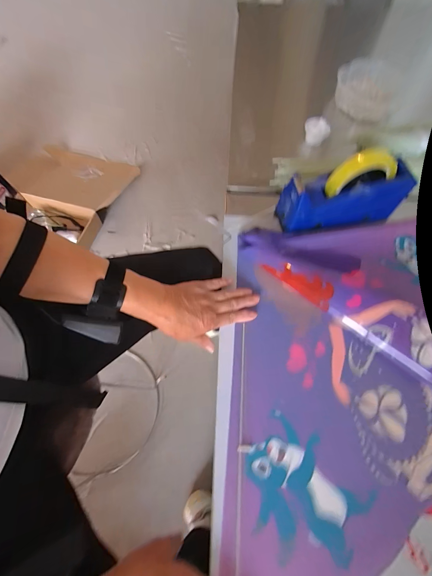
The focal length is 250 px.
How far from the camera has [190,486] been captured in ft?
2.191

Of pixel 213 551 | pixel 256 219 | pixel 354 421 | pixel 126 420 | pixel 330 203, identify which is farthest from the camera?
pixel 126 420

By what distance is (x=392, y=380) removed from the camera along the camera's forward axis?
0.373 metres

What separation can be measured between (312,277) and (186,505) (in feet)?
2.158

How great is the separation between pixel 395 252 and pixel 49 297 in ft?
1.753

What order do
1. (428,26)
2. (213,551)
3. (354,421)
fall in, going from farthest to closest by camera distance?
(428,26), (354,421), (213,551)

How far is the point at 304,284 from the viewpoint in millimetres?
408

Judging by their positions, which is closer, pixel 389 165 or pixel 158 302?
pixel 158 302

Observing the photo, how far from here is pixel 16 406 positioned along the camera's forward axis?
27.5 centimetres

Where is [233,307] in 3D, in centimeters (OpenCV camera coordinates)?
(2.8, 3.1, 40.3)

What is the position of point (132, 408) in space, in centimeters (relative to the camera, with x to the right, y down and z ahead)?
(-25.1, 36.2, 75.9)

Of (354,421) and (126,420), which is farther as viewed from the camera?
(126,420)

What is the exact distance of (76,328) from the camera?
309 millimetres

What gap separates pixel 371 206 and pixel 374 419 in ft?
1.112

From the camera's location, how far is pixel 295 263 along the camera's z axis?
414mm

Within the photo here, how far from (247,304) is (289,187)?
0.211m

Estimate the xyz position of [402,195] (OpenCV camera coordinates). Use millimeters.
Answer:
(313, -156, 426)

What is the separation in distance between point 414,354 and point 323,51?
4.197 feet

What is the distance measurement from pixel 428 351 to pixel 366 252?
6.87 inches

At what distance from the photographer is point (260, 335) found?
1.451ft

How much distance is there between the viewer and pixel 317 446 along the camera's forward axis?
35.3 centimetres

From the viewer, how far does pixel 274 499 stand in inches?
12.60

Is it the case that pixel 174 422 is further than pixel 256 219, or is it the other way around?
pixel 174 422
